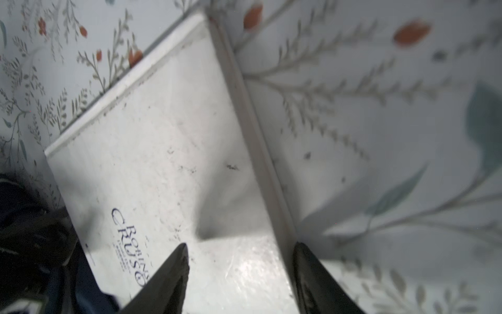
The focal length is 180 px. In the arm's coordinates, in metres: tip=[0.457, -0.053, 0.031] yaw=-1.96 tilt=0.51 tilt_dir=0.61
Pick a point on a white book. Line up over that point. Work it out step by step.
White book: at (163, 136)
Where the gripper would land: (241, 251)
Error right in the image: about -0.051 m
Error up in the image: about 0.057 m
Image right, in the arm's axes = (cos(yaw), sin(yaw)) = (cos(-1.96), sin(-1.96)) = (-0.379, -0.925)
Image up, in the arm's axes = (-sin(yaw), cos(yaw)) = (0.925, -0.379)
Move = error right * image right + error up * image up = -0.051 * (-0.379, -0.925) + 0.057 * (0.925, -0.379) = (0.072, 0.026) m
Goal = tip + move = (0.457, -0.053) + (0.072, 0.026) = (0.529, -0.027) m
Length of the move = sqrt(0.072^2 + 0.026^2) = 0.077 m
Lined up to begin with (within 0.02 m)? 0.077 >= 0.02, so no
